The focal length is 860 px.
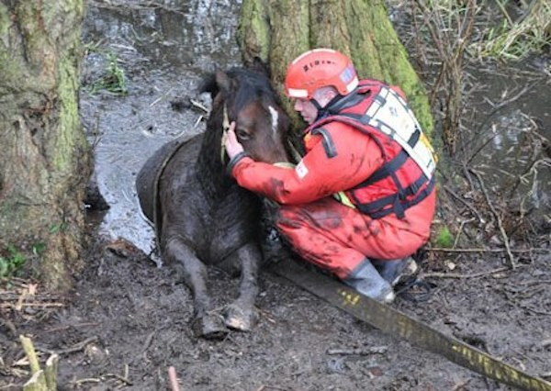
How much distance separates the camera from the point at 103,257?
20.9 ft

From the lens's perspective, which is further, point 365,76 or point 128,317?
point 365,76

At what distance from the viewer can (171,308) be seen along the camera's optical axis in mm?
5910

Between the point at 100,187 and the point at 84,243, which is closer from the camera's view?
the point at 84,243

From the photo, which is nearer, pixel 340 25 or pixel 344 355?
pixel 344 355

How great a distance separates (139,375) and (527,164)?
5038 mm

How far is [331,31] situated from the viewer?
6.76 m

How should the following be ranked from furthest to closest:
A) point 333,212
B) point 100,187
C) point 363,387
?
1. point 100,187
2. point 333,212
3. point 363,387

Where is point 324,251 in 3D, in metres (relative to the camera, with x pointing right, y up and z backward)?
(0.35, -0.40, -6.12)

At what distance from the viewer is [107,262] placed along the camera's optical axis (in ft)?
20.9

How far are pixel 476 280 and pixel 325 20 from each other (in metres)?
2.32

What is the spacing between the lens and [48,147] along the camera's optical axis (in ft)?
19.2

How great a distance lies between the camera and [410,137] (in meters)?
5.84

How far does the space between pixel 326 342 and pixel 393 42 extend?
2661mm

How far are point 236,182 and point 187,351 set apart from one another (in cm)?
178

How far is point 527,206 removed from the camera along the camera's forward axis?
8.12 metres

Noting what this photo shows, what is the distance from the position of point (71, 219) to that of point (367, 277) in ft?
7.05

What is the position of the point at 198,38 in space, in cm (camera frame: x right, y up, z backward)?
(-103, 211, -1148)

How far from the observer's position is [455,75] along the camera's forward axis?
288 inches

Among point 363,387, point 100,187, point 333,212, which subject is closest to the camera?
point 363,387

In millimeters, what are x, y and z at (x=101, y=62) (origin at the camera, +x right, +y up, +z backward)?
(-2115, 1613, -10430)

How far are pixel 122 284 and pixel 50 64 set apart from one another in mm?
1616

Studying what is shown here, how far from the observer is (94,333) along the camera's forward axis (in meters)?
5.47
